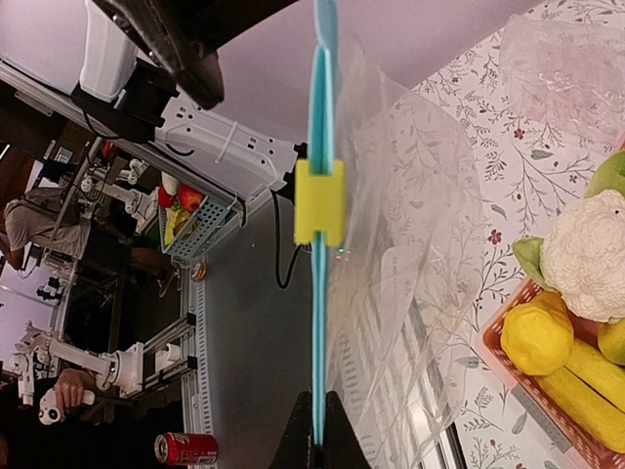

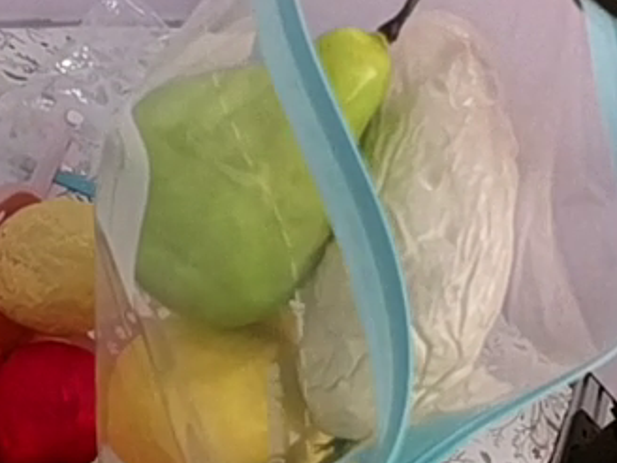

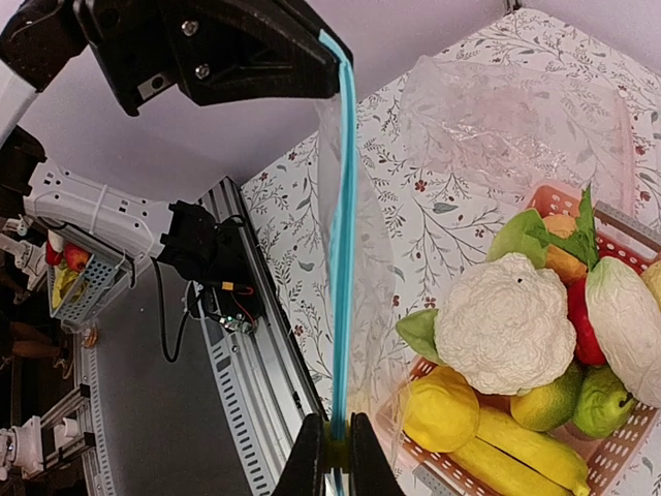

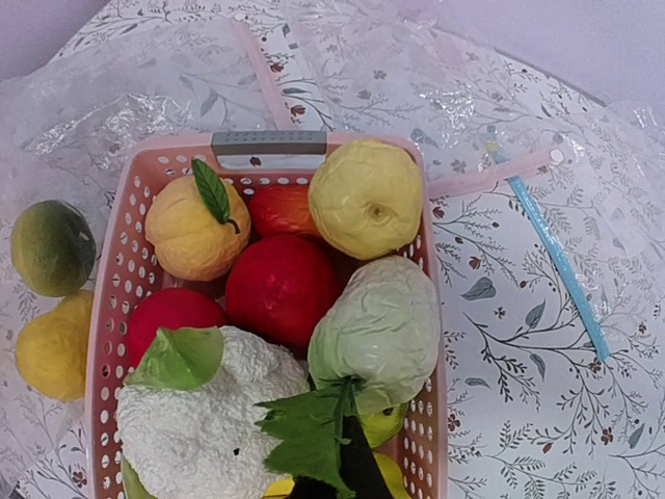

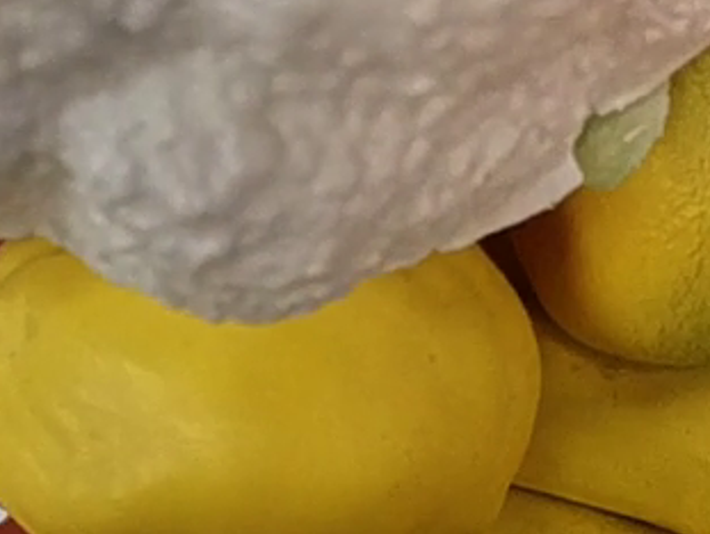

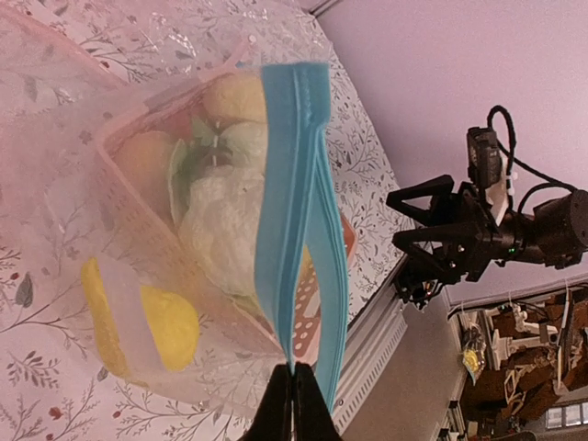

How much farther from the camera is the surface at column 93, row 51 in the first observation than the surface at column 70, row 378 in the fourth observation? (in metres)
0.066 meters.

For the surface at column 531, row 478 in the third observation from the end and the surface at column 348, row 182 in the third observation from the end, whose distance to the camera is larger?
The surface at column 531, row 478 in the third observation from the end.

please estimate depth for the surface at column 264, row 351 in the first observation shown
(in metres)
Approximately 0.569 meters.

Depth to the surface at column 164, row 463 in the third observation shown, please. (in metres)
Approximately 0.440 meters.

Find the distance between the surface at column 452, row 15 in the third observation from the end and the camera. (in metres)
Approximately 0.399 meters.

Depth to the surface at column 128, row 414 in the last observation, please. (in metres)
Approximately 0.229 meters.

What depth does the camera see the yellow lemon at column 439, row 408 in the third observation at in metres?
Approximately 0.249 meters.

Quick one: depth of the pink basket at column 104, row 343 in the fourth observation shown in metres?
Approximately 0.182 meters.

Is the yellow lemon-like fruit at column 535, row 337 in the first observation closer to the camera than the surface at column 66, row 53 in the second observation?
Yes.

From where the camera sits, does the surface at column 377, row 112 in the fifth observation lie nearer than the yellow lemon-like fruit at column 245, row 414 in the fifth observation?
Yes.

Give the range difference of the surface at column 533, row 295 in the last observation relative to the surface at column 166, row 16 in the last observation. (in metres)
Approximately 0.309 meters.

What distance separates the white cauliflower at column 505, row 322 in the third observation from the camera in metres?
Approximately 0.212 meters.

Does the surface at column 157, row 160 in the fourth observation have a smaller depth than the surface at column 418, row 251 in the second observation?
No.

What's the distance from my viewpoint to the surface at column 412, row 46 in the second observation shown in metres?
Approximately 0.160 meters.

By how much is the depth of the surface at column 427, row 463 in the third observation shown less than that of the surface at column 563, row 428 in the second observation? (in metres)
0.413 meters.

